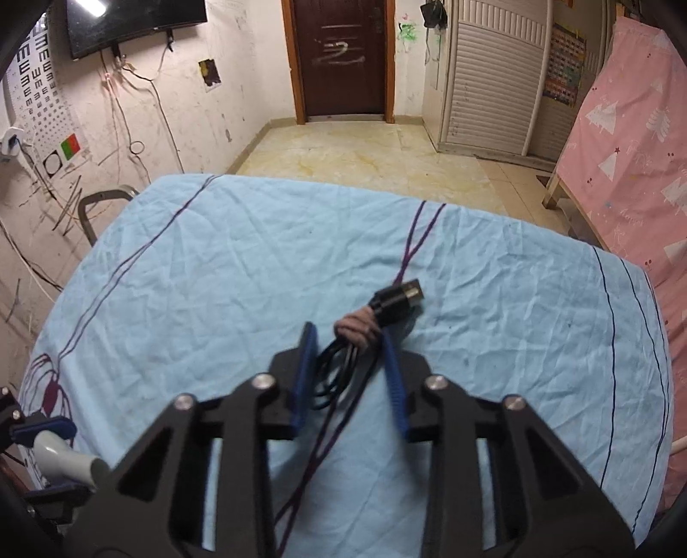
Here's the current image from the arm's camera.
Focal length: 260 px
When you look at this photo, can you tell me which of the two, the surface at (345, 183) or the surface at (287, 368), is positioned farther away from the camera that took it?
Answer: surface at (345, 183)
Check if the surface at (219, 392) is closer to camera than the surface at (463, 122). (yes/no)
Answer: yes
The surface at (284, 177) — depth, in centimeters? Round it. Number only.
Answer: 161
Work out how far the surface at (140, 237) is from the camera's viewpoint. (in centimeters) Round it. Number only.
Answer: 19
